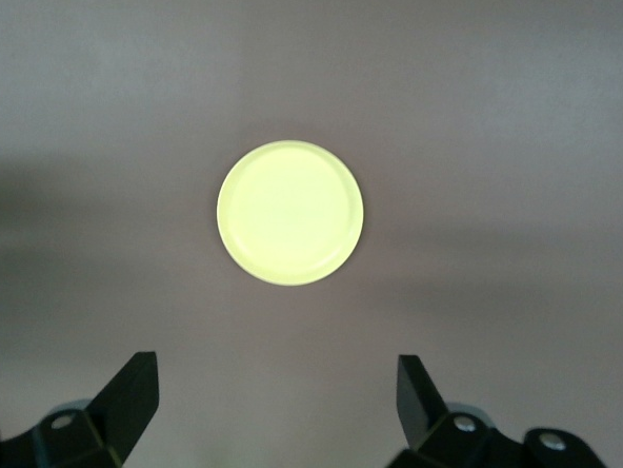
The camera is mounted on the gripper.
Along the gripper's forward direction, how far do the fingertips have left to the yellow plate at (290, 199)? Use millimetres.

About 364 millimetres

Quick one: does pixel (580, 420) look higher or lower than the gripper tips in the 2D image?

Lower

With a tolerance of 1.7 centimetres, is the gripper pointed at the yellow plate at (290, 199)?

No

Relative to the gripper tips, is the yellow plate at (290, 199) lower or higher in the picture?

Higher

